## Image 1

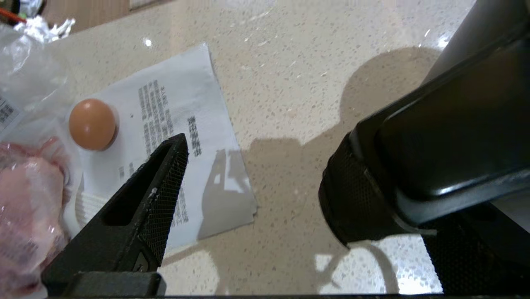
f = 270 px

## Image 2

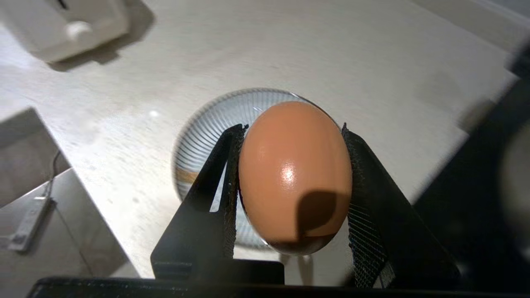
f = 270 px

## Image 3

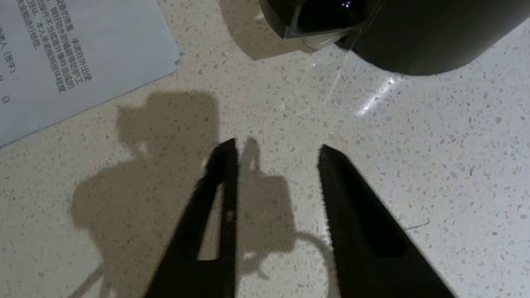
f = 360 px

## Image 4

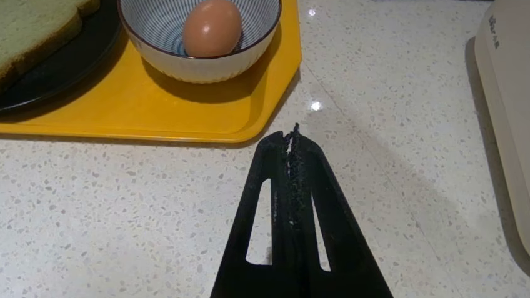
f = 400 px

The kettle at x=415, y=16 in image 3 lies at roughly 20.4 cm from the camera.
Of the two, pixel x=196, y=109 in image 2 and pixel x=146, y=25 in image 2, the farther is pixel x=146, y=25 in image 2.
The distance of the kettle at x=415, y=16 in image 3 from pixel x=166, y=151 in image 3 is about 18.5 cm.
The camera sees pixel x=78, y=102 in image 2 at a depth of 32.5 cm.
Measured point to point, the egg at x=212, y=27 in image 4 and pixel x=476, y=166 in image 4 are 22.6 cm apart.
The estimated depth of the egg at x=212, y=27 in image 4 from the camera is 29.5 cm.
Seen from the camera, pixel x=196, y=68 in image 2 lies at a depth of 36.2 cm.
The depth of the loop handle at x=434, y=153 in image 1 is 5.9 cm.
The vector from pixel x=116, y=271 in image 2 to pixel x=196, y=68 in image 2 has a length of 25.7 cm.
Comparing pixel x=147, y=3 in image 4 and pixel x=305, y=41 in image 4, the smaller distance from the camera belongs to pixel x=147, y=3 in image 4.
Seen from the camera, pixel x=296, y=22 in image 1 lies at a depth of 30.7 cm.
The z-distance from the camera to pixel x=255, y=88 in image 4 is 31.8 cm.
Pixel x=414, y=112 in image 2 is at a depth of 33.7 cm.
